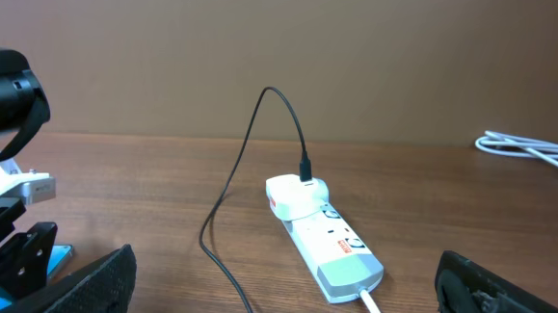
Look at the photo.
- socket (x, y): x=328, y=238
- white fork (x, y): White fork not visible
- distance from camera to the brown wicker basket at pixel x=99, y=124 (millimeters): Not visible
